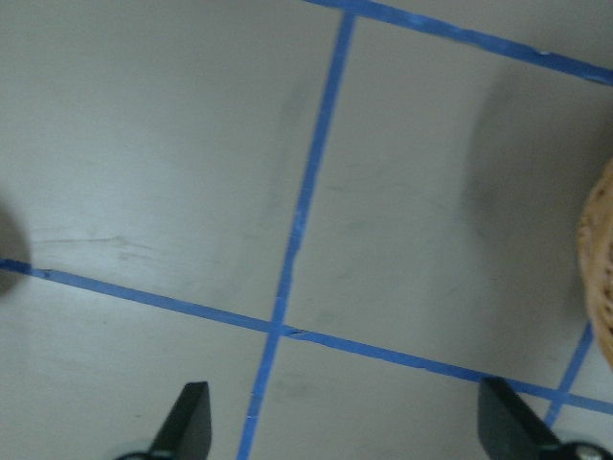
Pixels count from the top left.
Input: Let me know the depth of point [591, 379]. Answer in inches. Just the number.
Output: 14.0
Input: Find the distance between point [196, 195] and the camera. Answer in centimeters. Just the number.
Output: 32.1
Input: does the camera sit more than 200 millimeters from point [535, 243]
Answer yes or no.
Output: Yes.
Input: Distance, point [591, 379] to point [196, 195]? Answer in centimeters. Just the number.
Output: 34.1
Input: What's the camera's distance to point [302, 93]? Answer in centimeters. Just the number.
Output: 30.0
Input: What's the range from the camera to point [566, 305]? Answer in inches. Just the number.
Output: 13.3
